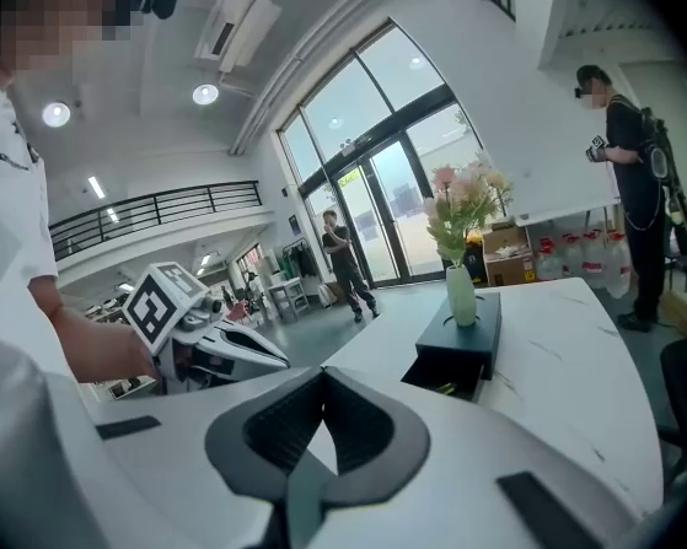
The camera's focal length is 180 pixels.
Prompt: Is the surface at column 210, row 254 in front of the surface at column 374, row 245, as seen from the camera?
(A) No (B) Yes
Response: (A) No

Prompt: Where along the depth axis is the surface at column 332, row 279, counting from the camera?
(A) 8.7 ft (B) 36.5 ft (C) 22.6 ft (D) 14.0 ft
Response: (D) 14.0 ft

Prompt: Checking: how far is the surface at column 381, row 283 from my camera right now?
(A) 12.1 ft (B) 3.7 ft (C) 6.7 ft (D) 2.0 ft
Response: (A) 12.1 ft

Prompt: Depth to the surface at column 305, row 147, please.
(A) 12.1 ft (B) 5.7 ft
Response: (A) 12.1 ft

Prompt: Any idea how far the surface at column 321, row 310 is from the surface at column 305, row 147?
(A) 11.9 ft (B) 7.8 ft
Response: (A) 11.9 ft

